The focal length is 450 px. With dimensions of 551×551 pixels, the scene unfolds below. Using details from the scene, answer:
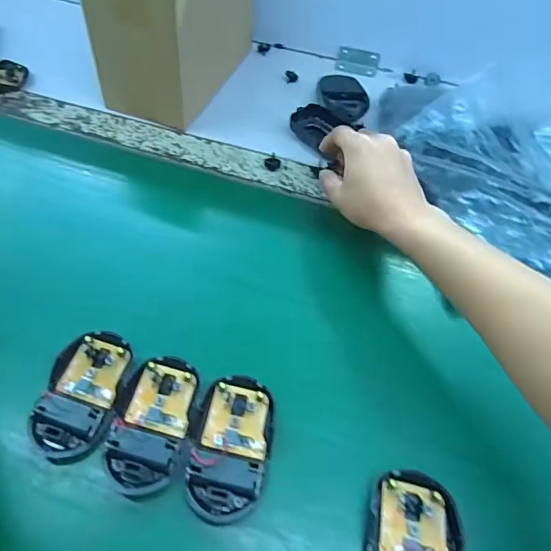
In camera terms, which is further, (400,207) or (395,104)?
(395,104)

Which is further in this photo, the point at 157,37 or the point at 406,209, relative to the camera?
the point at 157,37

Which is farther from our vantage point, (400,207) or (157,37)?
(157,37)

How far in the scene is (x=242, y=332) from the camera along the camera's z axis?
1.311 feet

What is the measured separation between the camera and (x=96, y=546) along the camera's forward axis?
311 mm

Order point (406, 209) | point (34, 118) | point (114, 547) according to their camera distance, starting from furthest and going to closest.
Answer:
point (34, 118) → point (406, 209) → point (114, 547)

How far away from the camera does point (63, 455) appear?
327 millimetres

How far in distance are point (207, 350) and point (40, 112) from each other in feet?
1.264

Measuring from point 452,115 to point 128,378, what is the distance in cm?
41.8

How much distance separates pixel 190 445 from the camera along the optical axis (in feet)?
1.089

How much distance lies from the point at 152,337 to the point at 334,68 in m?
0.479

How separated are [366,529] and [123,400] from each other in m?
0.195

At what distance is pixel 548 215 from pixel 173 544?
419mm

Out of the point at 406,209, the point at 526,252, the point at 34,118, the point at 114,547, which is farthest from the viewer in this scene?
the point at 34,118

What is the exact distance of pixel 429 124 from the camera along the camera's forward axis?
0.472 metres

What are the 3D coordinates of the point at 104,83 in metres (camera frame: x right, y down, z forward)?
(-0.208, -0.234, 0.512)

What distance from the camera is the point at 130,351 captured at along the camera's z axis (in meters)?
0.369

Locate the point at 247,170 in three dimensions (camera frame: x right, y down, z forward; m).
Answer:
(-0.032, -0.120, 0.498)

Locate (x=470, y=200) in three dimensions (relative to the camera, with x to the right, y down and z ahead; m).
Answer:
(0.183, -0.072, 0.430)

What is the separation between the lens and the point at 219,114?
55.0 centimetres

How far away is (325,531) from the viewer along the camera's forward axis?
32.4cm

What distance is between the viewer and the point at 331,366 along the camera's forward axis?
14.96 inches

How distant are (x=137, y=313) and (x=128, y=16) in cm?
29.8
